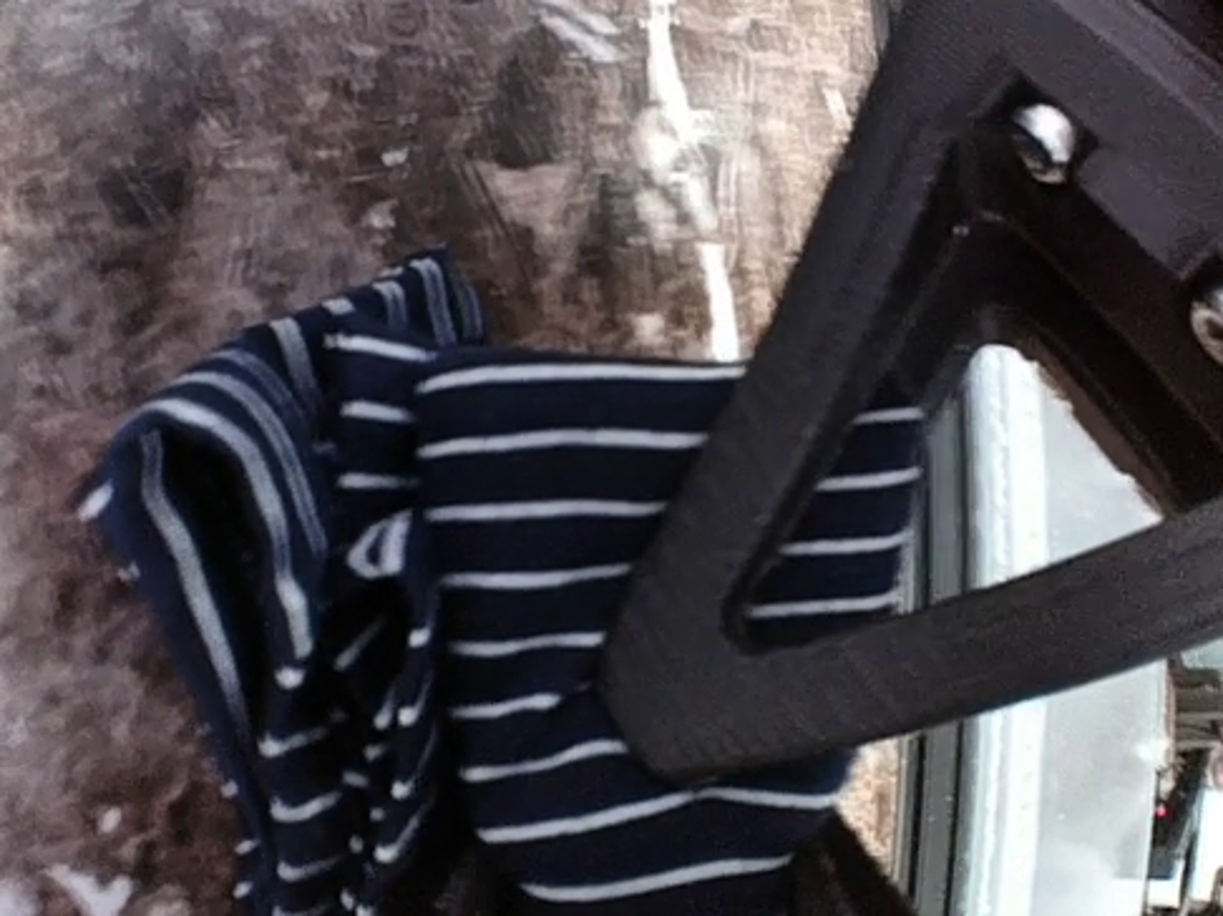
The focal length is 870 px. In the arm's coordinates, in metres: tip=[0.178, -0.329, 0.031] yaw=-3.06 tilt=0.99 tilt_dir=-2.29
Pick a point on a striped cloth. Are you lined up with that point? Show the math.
Striped cloth: at (378, 519)
Going straight down, the gripper lands at: (643, 828)
Error right in the picture ~ -0.032 m
Error up in the picture ~ 0.037 m
Picture right, in the arm's axes = (cos(yaw), sin(yaw)) = (cos(-3.06), sin(-3.06)) = (-0.997, -0.082)
Picture up, in the arm's axes = (-sin(yaw), cos(yaw)) = (0.082, -0.997)
Move = error right * picture right + error up * picture up = -0.032 * (-0.997, -0.082) + 0.037 * (0.082, -0.997) = (0.035, -0.034) m
Goal = tip + move = (0.178, -0.329) + (0.035, -0.034) = (0.213, -0.363) m
Distance to move = sqrt(0.035**2 + (-0.034)**2) = 0.049 m
Lined up (within 0.02 m)? 0.049 >= 0.02, so no
